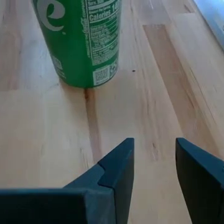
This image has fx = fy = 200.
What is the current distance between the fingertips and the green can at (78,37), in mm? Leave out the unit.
96
